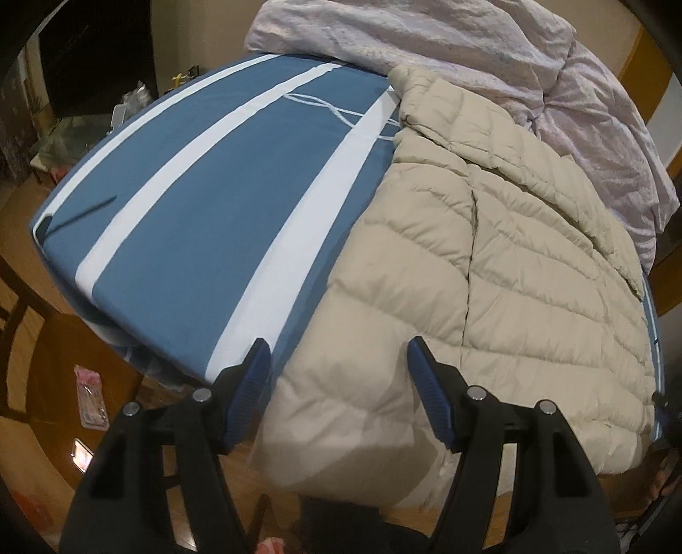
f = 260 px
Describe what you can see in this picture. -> A beige quilted puffer garment lies on a blue and white striped cloth next to a bunched-up pale cover, with a wooden chair at the left and black gripper fingers in the foreground.
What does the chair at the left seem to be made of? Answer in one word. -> wood
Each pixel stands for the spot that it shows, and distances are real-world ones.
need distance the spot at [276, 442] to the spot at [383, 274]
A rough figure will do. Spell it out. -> Nine centimetres.
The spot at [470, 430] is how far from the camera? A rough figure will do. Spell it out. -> Six centimetres.
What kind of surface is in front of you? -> a blue and white striped cloth surface
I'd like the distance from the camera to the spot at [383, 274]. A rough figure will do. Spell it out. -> Thirteen centimetres.
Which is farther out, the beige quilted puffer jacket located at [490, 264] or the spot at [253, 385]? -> The beige quilted puffer jacket located at [490, 264].
